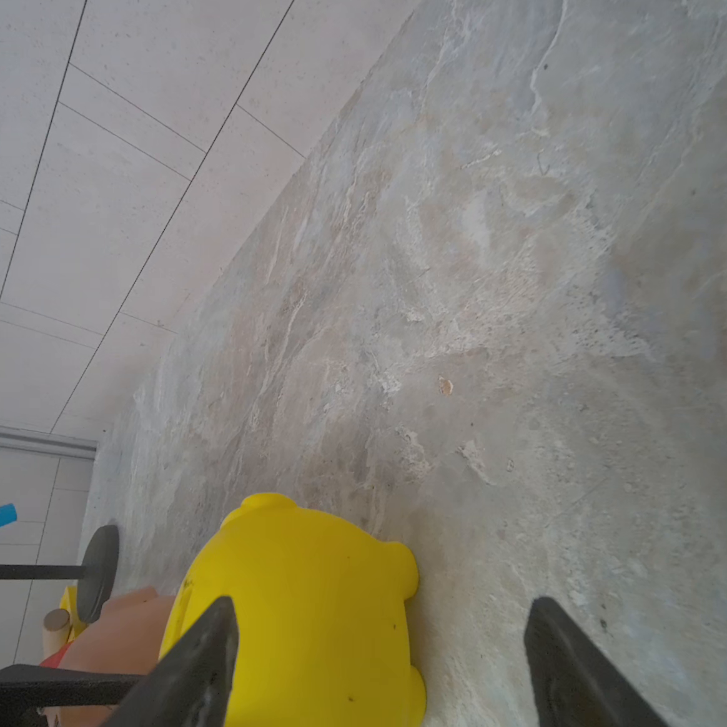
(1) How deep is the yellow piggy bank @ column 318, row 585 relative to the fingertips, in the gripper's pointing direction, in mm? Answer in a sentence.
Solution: To be level with the yellow piggy bank @ column 318, row 585, the gripper must still advance 51 mm.
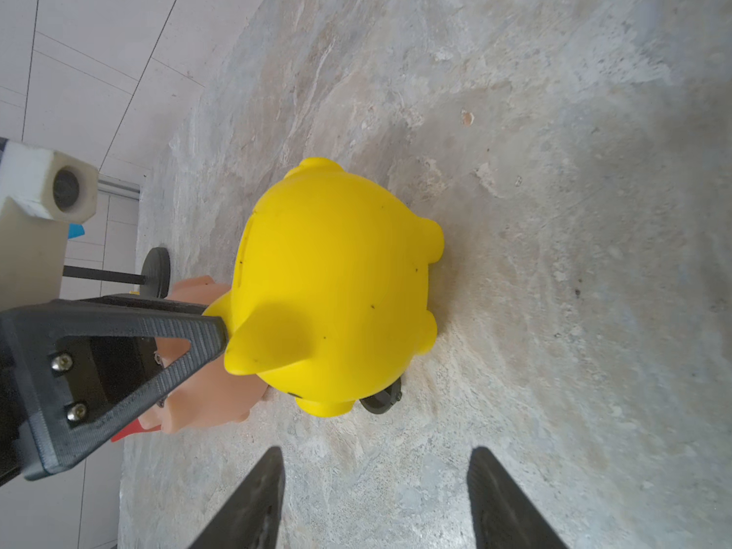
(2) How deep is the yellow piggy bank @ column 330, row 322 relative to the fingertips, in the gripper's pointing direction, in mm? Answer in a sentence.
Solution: To be level with the yellow piggy bank @ column 330, row 322, the gripper must still advance 56 mm.
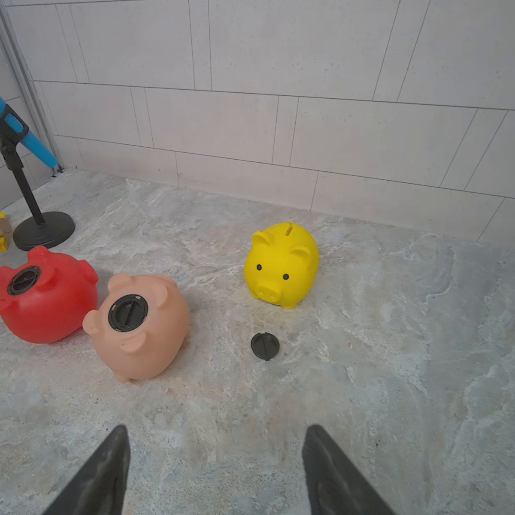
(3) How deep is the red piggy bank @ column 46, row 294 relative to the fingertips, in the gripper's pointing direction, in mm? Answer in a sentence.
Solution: To be level with the red piggy bank @ column 46, row 294, the gripper must still advance 232 mm.
